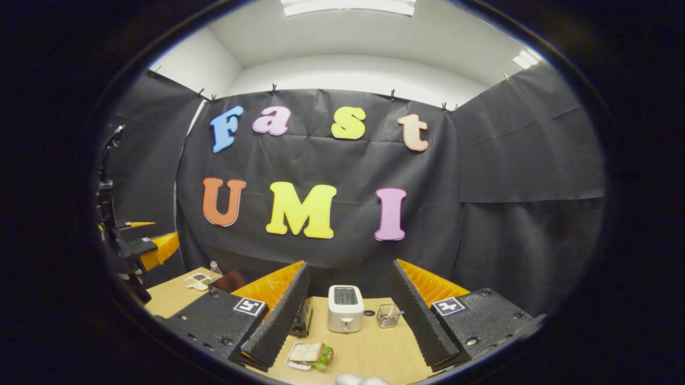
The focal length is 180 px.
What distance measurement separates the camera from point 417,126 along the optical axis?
0.986 meters

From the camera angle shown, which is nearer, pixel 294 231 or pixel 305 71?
pixel 294 231

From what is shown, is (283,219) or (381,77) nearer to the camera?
(283,219)

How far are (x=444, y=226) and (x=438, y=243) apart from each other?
0.386 ft

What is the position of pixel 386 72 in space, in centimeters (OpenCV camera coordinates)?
(35.0, -122.3, 107.8)

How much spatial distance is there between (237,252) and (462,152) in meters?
1.553

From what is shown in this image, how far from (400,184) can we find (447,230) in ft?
1.423

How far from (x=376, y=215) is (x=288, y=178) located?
0.511 metres

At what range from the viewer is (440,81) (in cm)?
110.0

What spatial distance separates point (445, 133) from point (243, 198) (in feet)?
4.491

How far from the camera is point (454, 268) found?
0.829 metres

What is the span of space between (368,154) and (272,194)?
57.9cm

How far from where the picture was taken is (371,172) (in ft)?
2.985

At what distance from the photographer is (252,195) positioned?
831 mm

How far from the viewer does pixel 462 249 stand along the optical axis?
31.89 inches

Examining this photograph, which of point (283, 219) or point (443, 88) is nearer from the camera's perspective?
point (283, 219)

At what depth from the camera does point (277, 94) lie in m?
0.900

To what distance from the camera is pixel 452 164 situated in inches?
36.98

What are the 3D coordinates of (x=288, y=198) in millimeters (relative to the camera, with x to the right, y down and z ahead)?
(-295, 11, 859)

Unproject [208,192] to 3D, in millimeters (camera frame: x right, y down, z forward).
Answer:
(-842, -28, 805)

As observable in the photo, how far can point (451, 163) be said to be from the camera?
3.089ft
